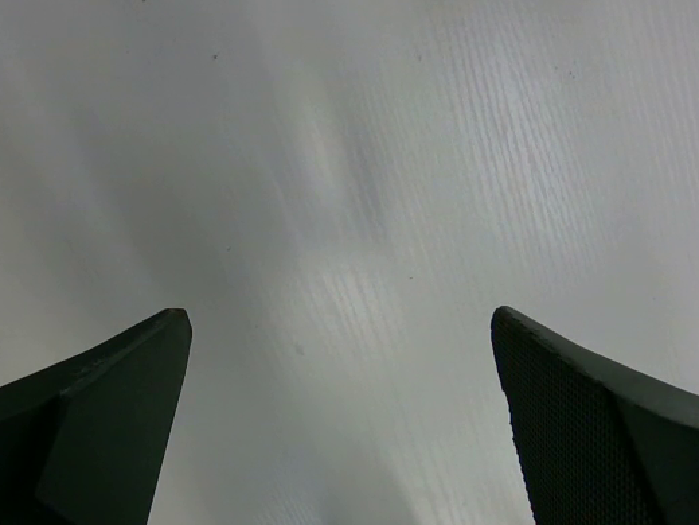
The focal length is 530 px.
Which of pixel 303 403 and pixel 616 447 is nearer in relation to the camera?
pixel 616 447

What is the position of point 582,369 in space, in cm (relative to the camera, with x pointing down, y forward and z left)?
(2.0, 9.8, -4.3)

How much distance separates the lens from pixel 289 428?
0.26m

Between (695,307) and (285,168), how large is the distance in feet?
0.74

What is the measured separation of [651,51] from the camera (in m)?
0.24

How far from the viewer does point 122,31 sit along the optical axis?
20.2 cm

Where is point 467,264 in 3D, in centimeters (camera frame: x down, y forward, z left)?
(0.1, 25.2, -5.6)

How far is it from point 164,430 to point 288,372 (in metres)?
0.12

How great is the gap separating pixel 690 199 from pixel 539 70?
10.4 cm

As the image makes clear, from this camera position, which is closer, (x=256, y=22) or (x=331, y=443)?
(x=256, y=22)

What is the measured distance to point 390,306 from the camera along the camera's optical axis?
252 mm

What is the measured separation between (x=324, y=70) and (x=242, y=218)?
0.236ft

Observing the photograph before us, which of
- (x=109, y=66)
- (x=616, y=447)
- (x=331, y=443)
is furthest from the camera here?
(x=331, y=443)

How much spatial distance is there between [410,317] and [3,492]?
201mm

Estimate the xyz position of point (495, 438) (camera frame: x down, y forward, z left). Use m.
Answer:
(0.093, 0.281, -0.077)

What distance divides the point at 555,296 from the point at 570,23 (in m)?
0.13

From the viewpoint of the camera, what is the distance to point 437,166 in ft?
0.78

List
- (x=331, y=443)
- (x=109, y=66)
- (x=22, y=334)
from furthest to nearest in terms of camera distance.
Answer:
1. (x=331, y=443)
2. (x=22, y=334)
3. (x=109, y=66)

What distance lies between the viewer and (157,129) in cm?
21.4

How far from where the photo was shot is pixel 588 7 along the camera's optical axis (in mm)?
230

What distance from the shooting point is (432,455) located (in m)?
0.28

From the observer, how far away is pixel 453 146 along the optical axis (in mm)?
236
